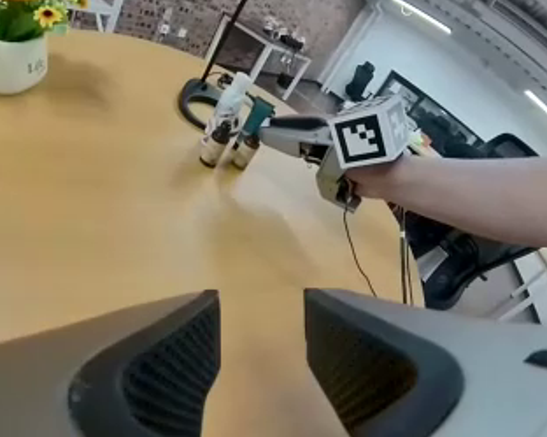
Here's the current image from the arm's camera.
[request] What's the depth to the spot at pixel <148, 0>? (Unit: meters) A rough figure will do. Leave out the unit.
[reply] 1.67
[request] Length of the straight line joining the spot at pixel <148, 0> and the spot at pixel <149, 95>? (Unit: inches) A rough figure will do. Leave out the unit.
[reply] 88
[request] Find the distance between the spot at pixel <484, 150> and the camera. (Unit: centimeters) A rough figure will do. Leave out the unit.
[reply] 85
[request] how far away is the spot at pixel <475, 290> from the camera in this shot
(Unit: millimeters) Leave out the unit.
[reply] 2702
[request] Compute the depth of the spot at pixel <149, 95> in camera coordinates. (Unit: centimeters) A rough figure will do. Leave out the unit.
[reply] 45
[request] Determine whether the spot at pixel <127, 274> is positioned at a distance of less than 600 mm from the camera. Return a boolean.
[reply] True
